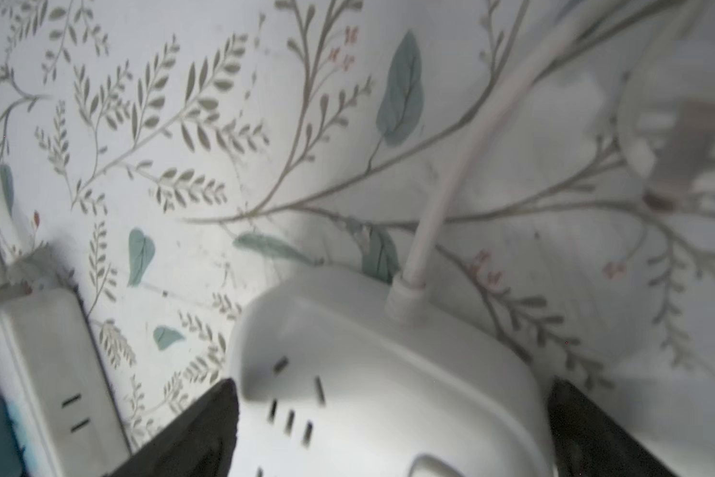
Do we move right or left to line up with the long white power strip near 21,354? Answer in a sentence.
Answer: In the photo, the long white power strip near 21,354 is found to the left of the gripper.
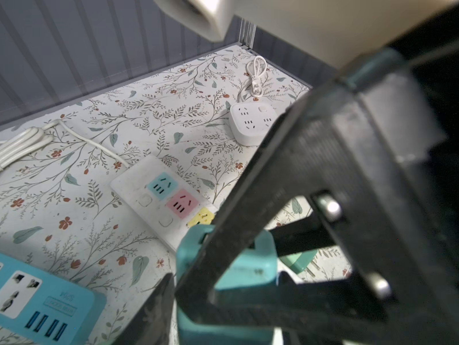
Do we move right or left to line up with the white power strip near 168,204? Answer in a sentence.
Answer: In the photo, the white power strip near 168,204 is found to the left of the gripper.
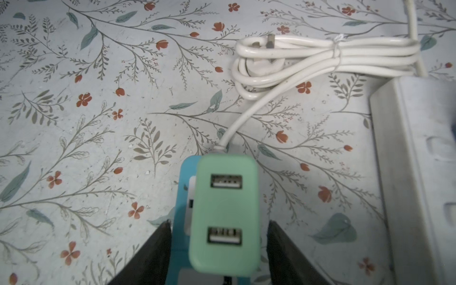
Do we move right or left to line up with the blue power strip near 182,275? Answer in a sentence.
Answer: In the photo, the blue power strip near 182,275 is found to the left of the gripper.
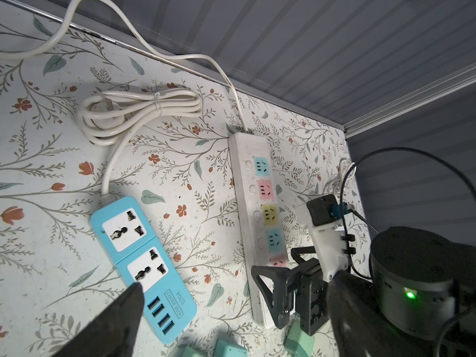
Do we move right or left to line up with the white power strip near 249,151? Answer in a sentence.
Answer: In the photo, the white power strip near 249,151 is found to the right of the gripper.
